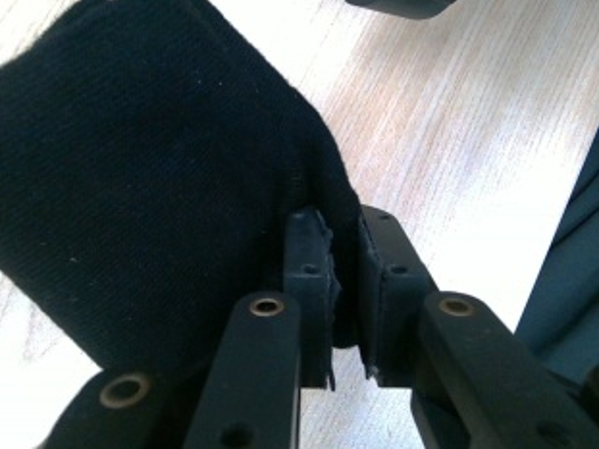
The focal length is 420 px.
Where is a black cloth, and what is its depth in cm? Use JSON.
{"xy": [120, 164], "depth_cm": 7.9}
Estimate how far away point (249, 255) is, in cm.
9.4
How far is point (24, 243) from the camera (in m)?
0.075
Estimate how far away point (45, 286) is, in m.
0.079
